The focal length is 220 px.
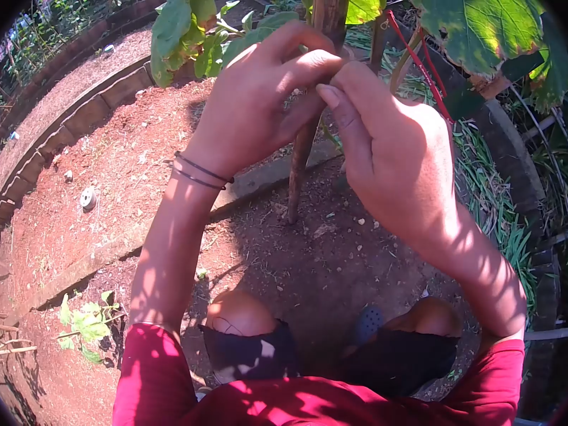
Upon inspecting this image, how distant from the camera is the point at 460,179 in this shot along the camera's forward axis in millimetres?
989

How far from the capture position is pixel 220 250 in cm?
71.4

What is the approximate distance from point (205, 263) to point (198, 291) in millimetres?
101

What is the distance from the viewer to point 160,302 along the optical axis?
21.8cm

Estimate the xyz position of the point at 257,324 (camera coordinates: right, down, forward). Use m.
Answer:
(-0.039, 0.161, 0.286)

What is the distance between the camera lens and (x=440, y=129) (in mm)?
98

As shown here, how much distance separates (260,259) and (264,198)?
8.27 inches

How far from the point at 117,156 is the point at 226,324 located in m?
1.06

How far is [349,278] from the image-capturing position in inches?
28.66

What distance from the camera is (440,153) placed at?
0.10 metres

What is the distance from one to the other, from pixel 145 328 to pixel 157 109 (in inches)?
43.41

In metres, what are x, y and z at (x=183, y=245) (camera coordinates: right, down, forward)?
(-0.104, 0.033, 0.208)

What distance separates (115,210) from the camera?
2.469ft

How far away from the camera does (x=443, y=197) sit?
0.372 ft

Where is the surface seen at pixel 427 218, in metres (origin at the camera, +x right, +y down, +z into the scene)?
(0.092, 0.003, 0.119)

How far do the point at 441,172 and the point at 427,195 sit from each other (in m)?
0.02

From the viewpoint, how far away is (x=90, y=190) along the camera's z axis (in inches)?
29.19
